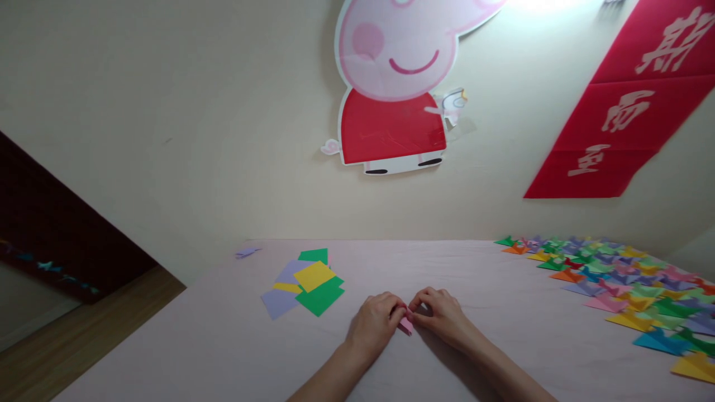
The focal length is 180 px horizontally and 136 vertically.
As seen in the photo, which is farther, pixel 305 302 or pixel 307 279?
pixel 307 279

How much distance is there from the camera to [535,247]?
52.1 centimetres

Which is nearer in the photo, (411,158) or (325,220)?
(411,158)

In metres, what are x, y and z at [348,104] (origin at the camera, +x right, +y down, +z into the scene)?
(-0.017, -0.268, 0.359)

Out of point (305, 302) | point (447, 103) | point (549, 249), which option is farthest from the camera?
point (549, 249)

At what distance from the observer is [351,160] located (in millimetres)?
433

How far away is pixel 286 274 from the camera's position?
0.476 m

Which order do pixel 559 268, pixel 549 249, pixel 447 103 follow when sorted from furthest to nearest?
1. pixel 549 249
2. pixel 559 268
3. pixel 447 103

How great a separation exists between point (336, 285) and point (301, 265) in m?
0.141

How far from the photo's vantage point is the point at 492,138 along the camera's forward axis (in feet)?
1.272

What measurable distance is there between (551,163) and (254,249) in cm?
88.6

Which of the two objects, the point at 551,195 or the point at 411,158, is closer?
the point at 411,158

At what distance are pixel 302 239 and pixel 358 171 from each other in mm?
379

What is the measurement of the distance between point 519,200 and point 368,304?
52.2 cm

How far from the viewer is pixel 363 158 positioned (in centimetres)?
42.5

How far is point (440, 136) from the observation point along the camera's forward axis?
38.1cm

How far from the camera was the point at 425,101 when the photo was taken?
0.341 m

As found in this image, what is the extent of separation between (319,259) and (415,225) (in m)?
0.327

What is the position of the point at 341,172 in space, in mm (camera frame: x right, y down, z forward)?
(-40, -110, 458)

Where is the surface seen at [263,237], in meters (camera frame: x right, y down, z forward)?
(-0.327, 0.160, 0.615)

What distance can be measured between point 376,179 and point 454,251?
366 mm

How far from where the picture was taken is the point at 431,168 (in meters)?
0.436

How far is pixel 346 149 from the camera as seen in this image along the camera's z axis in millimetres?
418
